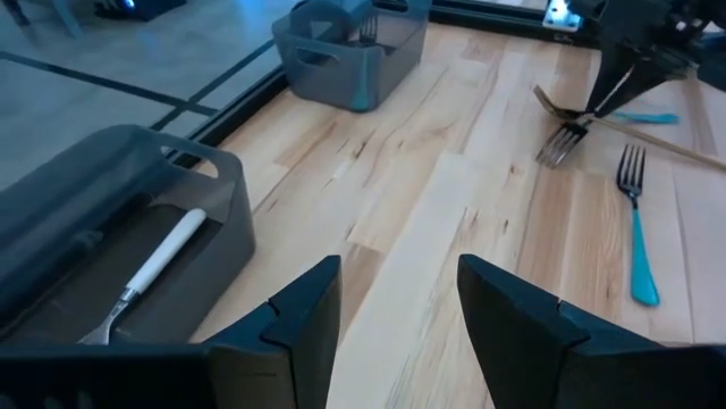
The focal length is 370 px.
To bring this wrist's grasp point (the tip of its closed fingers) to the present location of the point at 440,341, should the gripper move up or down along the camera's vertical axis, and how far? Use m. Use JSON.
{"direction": "down", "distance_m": 0.072}

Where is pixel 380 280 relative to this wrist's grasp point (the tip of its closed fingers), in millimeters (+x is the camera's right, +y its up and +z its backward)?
(1, -37, -176)

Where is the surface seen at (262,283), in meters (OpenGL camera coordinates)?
(-0.081, -0.058, -0.285)

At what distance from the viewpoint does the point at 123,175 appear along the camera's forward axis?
304 mm

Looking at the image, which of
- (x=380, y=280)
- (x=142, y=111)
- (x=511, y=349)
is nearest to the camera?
(x=511, y=349)

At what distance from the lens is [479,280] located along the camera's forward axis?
0.089 meters

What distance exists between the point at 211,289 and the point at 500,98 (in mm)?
390

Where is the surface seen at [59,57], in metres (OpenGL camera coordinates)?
(-1.993, 0.976, -2.361)

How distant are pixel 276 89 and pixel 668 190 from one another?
438 millimetres

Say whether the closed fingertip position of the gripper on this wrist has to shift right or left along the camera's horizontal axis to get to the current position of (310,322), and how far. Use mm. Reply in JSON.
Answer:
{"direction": "left", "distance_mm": 21}

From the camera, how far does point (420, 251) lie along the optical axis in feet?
0.993

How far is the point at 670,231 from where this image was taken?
1.022ft

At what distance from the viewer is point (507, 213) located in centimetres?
32.9

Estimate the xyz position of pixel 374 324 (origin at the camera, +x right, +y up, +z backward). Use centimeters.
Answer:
(0.6, -8.2, -26.1)

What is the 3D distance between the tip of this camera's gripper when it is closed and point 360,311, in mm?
168

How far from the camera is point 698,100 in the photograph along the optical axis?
17.52 inches

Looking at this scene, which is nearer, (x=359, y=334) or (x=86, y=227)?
(x=359, y=334)

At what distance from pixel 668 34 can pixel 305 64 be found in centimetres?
34.3

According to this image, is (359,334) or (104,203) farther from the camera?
(104,203)

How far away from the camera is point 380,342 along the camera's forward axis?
0.827 ft

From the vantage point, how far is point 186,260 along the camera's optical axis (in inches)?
11.68

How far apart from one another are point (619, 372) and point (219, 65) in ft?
8.318

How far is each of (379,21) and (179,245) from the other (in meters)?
0.427

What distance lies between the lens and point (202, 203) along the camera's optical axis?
31.6 cm

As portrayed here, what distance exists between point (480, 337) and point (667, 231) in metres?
0.319

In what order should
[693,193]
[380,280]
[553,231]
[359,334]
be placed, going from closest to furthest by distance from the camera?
[359,334]
[380,280]
[553,231]
[693,193]
